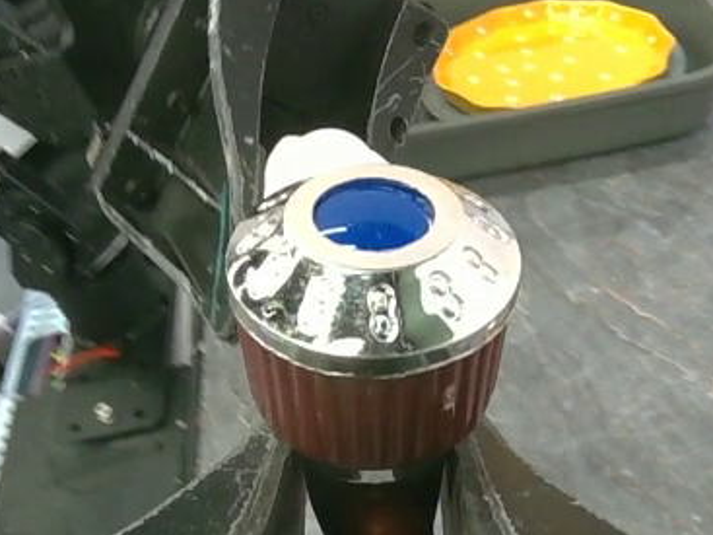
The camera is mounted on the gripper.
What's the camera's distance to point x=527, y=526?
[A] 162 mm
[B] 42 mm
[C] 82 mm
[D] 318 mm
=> [C]
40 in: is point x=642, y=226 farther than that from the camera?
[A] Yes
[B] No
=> [B]
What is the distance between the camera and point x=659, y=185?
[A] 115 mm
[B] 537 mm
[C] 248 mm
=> [B]
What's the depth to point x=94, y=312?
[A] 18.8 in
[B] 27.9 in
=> [A]
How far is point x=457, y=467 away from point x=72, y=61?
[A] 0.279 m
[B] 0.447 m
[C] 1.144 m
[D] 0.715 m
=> [A]
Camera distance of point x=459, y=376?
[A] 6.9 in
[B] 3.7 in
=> [B]
